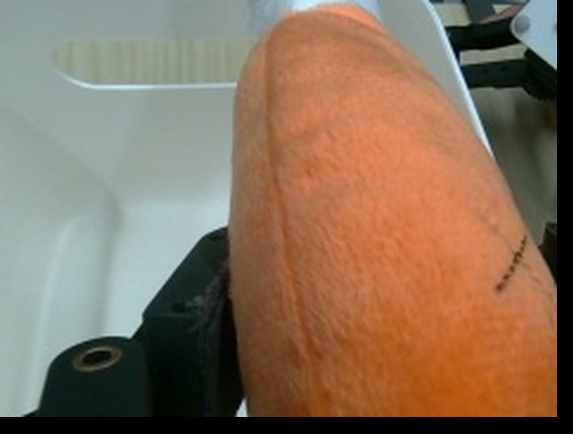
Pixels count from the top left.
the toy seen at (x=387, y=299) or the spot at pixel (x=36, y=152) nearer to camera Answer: Between the toy seen at (x=387, y=299) and the spot at pixel (x=36, y=152), the one closer to the camera is the toy seen at (x=387, y=299).
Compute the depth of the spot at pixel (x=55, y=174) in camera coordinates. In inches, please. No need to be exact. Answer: The z-distance from the camera to the spot at pixel (x=55, y=174) is 10 in.
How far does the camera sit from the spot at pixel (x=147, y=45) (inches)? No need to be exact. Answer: The range from the camera to the spot at pixel (x=147, y=45) is 13 in.
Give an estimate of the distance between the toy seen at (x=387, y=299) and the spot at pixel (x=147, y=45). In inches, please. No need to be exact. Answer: The real-world distance between the toy seen at (x=387, y=299) and the spot at pixel (x=147, y=45) is approximately 12 in.
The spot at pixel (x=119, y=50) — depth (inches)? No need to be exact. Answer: From where the picture was taken, the spot at pixel (x=119, y=50) is about 13 in away.
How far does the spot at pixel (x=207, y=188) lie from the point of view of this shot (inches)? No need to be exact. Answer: The distance between the lens and the spot at pixel (x=207, y=188) is 11 in.
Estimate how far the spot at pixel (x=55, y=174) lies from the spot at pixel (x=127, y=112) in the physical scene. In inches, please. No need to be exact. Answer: The direct distance between the spot at pixel (x=127, y=112) and the spot at pixel (x=55, y=174) works out to 2 in.
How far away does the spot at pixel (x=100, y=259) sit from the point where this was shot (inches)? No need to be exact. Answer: Seen from the camera, the spot at pixel (x=100, y=259) lies at a depth of 11 in.
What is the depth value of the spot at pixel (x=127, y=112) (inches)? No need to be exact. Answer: From the viewpoint of this photo, the spot at pixel (x=127, y=112) is 9 in away.
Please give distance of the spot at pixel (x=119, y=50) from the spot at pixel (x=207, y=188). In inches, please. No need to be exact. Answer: Straight-line distance, the spot at pixel (x=119, y=50) to the spot at pixel (x=207, y=188): 4 in.
